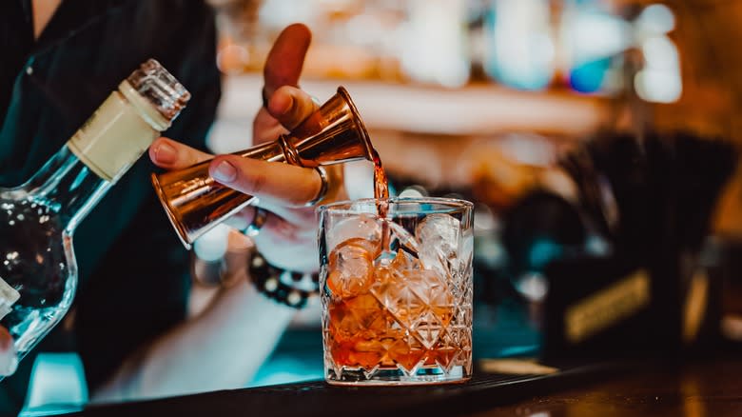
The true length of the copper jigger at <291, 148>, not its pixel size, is 4.5 in.
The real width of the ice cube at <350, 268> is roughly 1.2 in.
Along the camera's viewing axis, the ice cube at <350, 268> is 23.4 in out.
